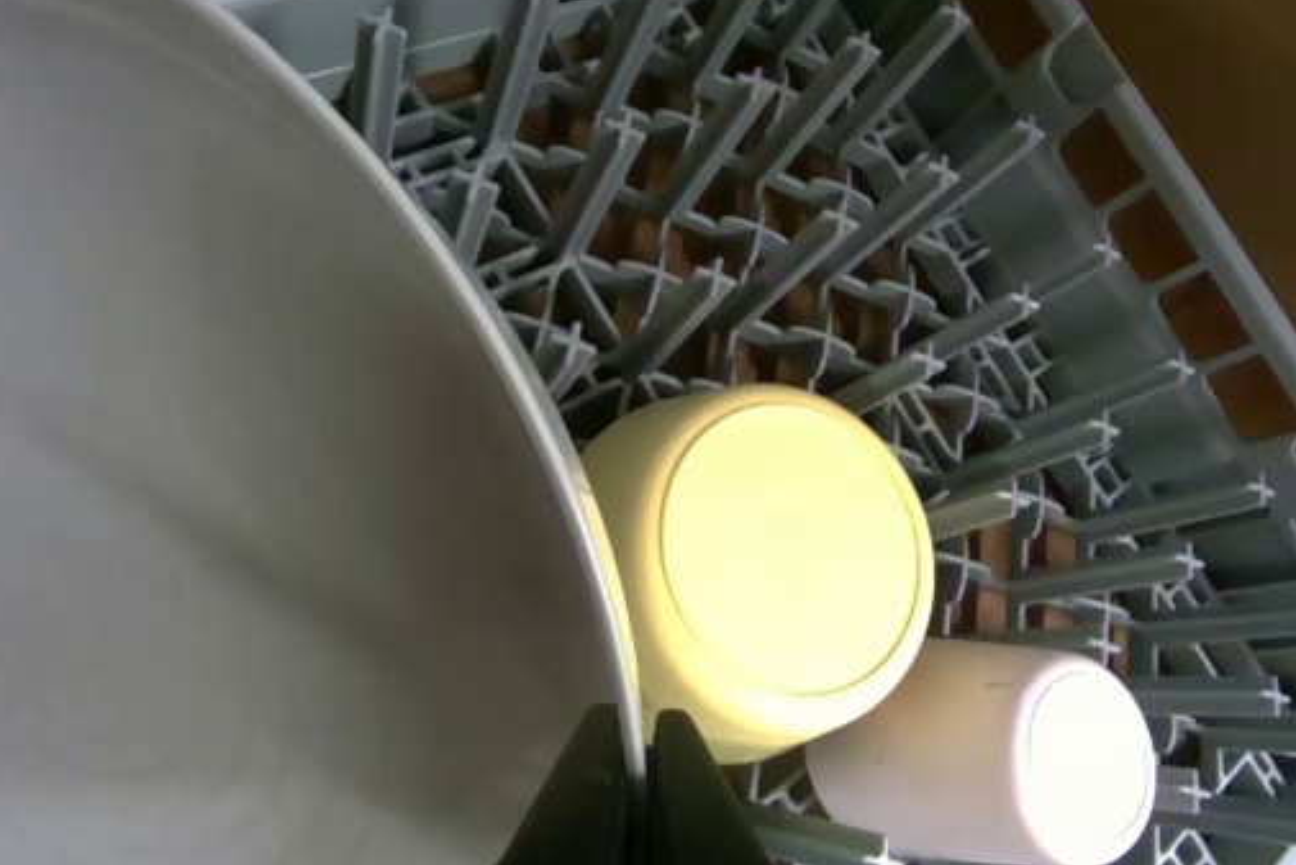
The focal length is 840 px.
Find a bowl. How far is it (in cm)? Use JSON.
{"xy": [771, 576], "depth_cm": 22.6}
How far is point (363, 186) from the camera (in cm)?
9.3
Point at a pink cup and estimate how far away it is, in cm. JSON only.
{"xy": [1014, 758], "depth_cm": 21.8}
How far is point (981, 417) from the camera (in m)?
0.375
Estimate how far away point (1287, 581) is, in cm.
36.4
